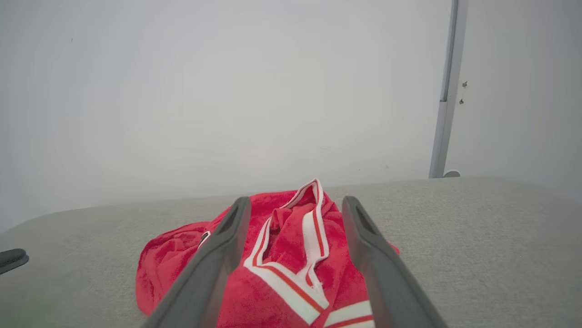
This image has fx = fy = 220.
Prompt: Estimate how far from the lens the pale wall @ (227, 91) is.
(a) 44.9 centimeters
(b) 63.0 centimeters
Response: (a)

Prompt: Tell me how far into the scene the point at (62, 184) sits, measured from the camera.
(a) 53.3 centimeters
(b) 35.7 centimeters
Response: (a)

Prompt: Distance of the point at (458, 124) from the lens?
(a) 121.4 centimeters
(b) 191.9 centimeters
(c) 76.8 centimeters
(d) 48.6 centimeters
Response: (d)

